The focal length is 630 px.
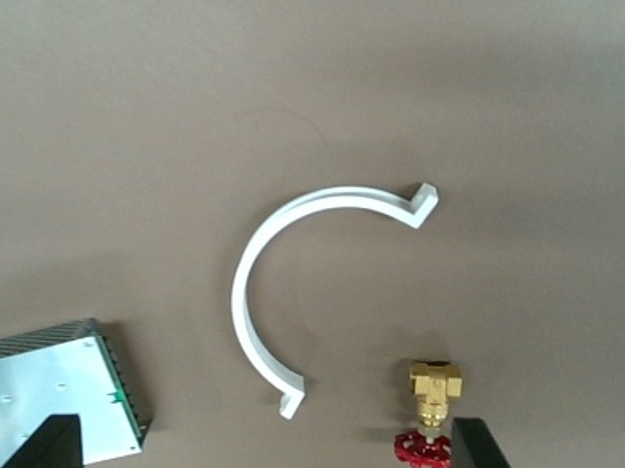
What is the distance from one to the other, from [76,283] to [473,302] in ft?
0.957

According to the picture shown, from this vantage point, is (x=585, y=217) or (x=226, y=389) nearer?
(x=585, y=217)

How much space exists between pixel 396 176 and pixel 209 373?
20.6cm

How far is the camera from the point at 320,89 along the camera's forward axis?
1.362ft

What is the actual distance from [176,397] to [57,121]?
0.225 metres

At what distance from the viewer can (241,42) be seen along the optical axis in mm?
405

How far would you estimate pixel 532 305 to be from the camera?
464mm

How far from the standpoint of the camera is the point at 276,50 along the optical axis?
1.335ft

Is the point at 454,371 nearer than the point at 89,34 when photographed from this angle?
No

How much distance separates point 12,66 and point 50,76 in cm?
2.6

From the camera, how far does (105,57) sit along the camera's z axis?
407 mm

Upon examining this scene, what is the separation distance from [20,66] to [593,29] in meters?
0.378

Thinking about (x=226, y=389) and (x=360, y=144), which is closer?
(x=360, y=144)

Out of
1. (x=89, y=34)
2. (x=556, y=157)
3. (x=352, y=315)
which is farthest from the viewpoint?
(x=352, y=315)

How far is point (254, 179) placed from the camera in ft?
1.424

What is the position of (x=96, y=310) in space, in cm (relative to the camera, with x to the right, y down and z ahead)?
(-16.1, 5.7, 46.5)

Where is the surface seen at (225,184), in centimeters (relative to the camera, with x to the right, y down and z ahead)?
(-6.1, -3.4, 43.5)

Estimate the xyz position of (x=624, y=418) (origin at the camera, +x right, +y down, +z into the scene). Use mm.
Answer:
(245, 145, 495)

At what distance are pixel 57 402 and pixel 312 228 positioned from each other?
219 millimetres

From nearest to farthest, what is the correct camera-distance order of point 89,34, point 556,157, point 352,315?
point 89,34 < point 556,157 < point 352,315

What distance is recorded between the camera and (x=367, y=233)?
0.446 metres

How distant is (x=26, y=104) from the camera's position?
41.6 cm

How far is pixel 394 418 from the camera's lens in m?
0.494
